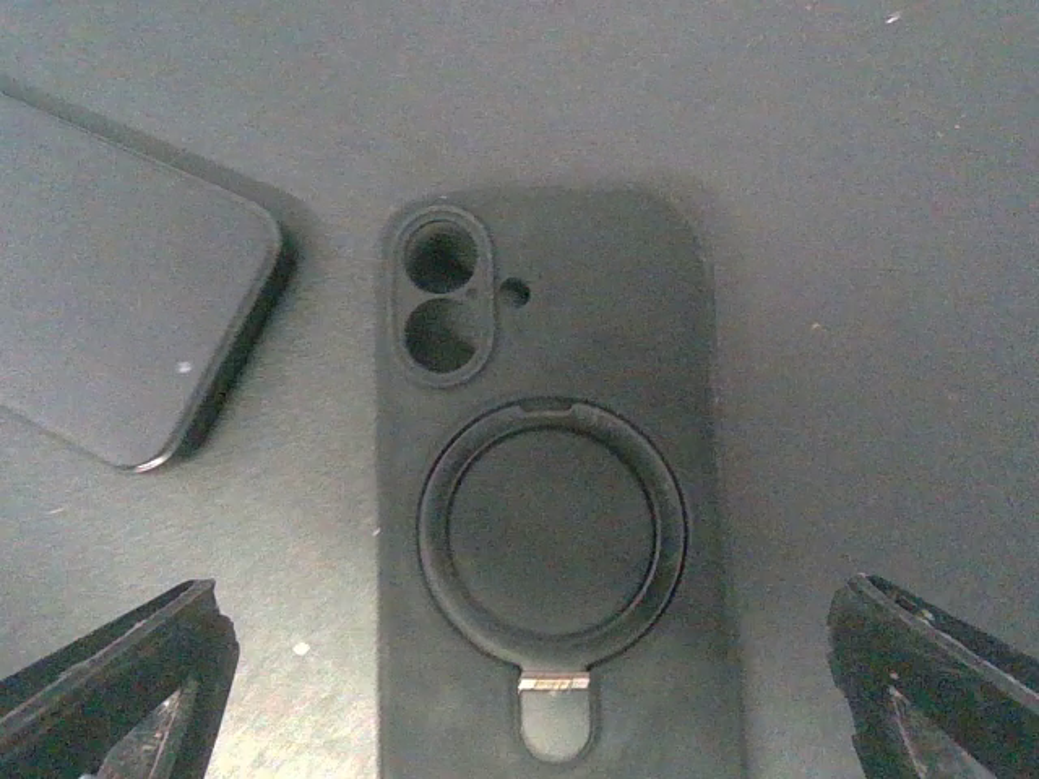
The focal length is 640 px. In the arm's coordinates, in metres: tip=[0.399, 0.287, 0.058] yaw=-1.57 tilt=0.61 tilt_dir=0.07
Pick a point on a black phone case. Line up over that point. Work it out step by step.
Black phone case: at (557, 645)
Where the gripper would land: (539, 574)
Error right in the picture ≈ 0.004 m
Error up in the picture ≈ -0.015 m
Picture right, in the arm's axes = (cos(yaw), sin(yaw)) = (cos(-1.57), sin(-1.57)) = (0.001, -1.000)
Picture up, in the arm's axes = (-sin(yaw), cos(yaw)) = (1.000, 0.001)
Move = error right * picture right + error up * picture up = 0.004 * (0.001, -1.000) + (-0.015) * (1.000, 0.001) = (-0.015, -0.004) m
New position = tip + move = (0.399, 0.287) + (-0.015, -0.004) = (0.384, 0.283) m
Length of the move = sqrt((-0.015)^2 + (-0.004)^2) = 0.016 m
Lined up already (within 0.02 m)? 0.016 < 0.02, so yes
